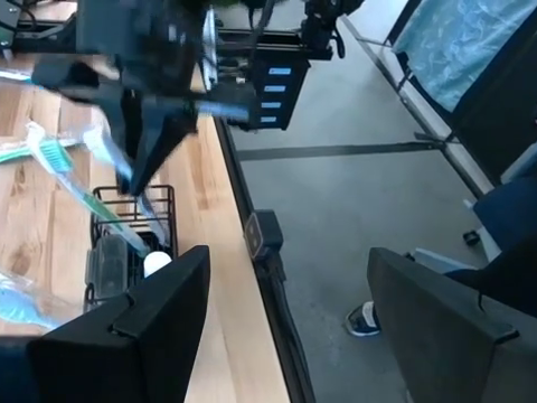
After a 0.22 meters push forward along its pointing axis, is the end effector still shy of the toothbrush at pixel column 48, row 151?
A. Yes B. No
B
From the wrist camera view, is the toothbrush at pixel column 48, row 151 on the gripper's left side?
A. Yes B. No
A
